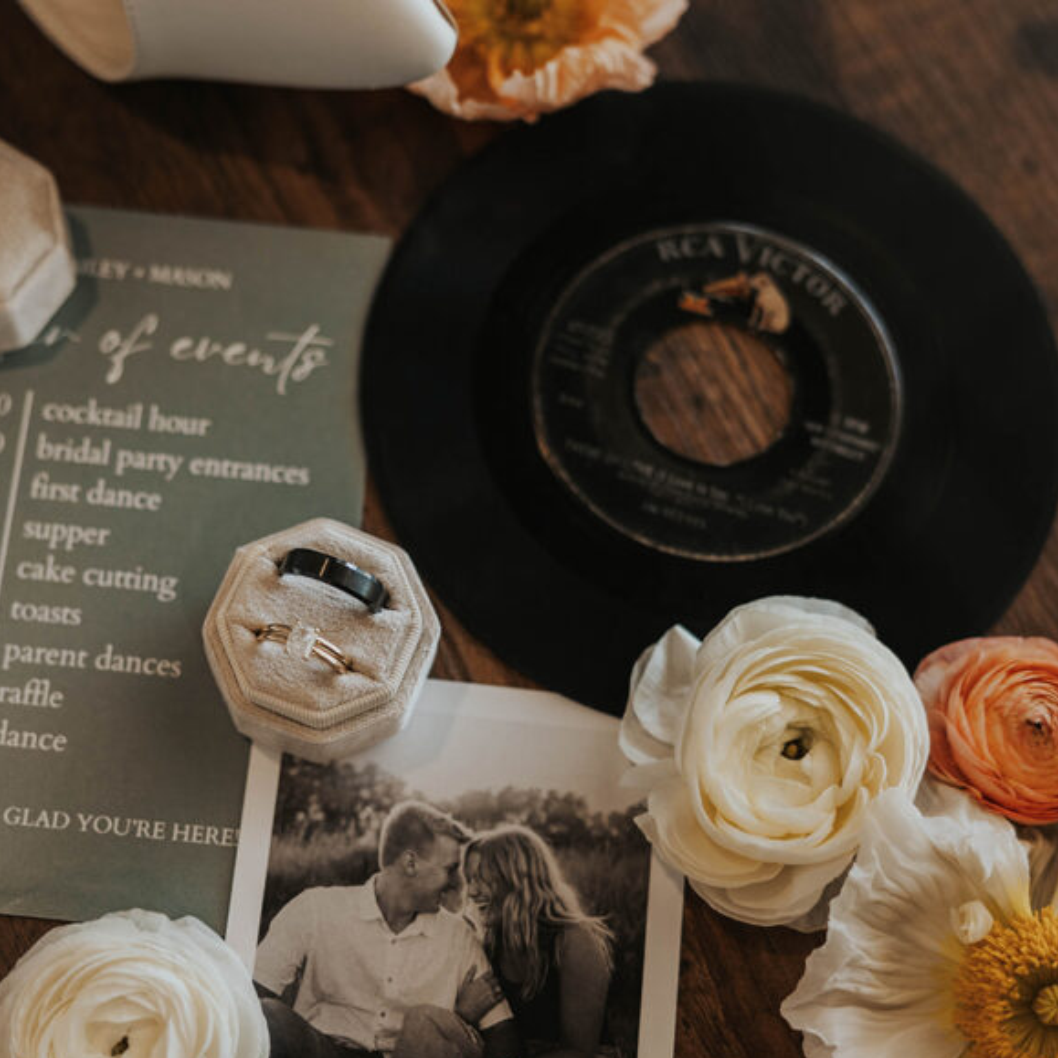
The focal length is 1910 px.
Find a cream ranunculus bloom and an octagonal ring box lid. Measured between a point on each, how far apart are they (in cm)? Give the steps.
Cream ranunculus bloom: pixel (770, 751), depth ~ 42.7 cm
Octagonal ring box lid: pixel (327, 614), depth ~ 43.1 cm
Gap in the image plane ~ 10.3 cm
Depth gap = 43.1 - 42.7 = 0.4 cm
Straight-line distance = sqrt(gap in the image plane**2 + depth gap**2) = sqrt(10.3**2 + 0.4**2) = 10.3 cm
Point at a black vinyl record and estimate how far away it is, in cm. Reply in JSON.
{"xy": [770, 269], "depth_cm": 47.1}
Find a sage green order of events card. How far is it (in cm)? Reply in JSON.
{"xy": [81, 578], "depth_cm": 46.4}
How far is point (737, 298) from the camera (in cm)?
47.1
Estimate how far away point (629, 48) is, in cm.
45.7
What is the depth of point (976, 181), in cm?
48.0
